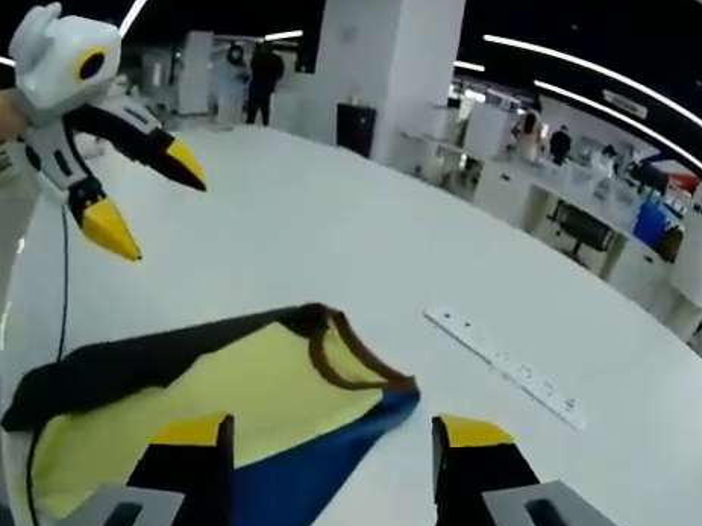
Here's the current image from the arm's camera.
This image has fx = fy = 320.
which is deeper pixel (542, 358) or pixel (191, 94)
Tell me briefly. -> Ranking pixel (542, 358) and pixel (191, 94) by depth, the farther comes out as pixel (191, 94).
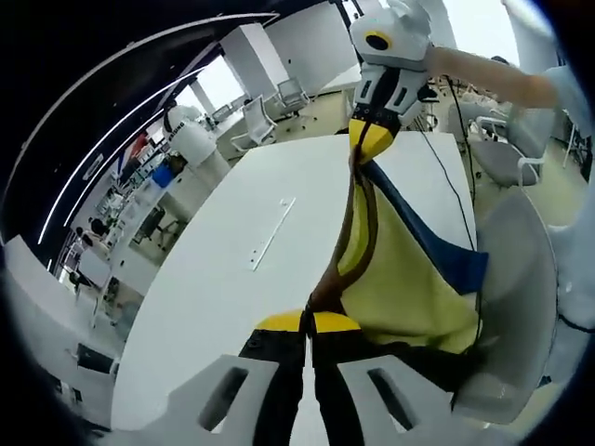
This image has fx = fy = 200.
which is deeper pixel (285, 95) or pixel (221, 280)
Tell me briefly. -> Ranking pixel (285, 95) and pixel (221, 280) by depth, the farther comes out as pixel (285, 95).
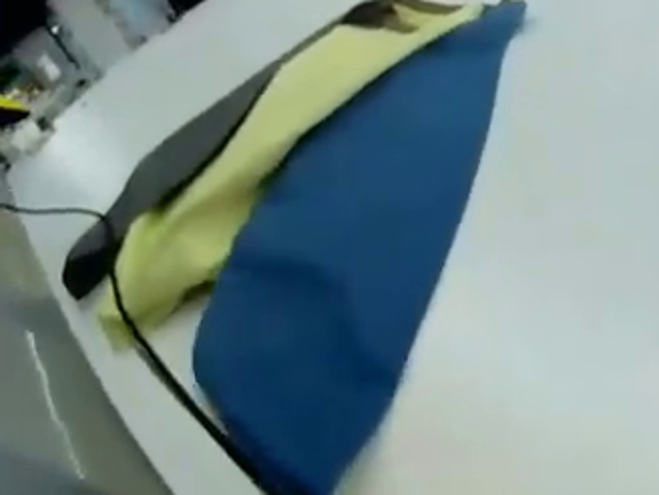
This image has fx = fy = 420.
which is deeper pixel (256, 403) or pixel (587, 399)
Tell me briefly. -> Ranking pixel (256, 403) and pixel (587, 399) by depth, the farther comes out as pixel (256, 403).
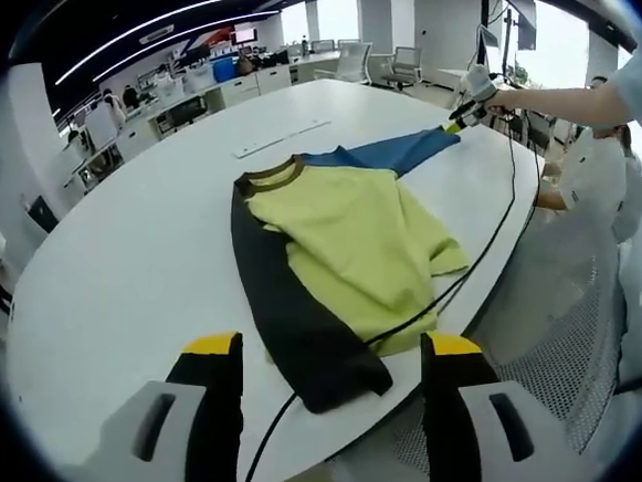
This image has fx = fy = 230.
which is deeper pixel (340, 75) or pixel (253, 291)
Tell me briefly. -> Ranking pixel (340, 75) and pixel (253, 291) by depth, the farther comes out as pixel (340, 75).
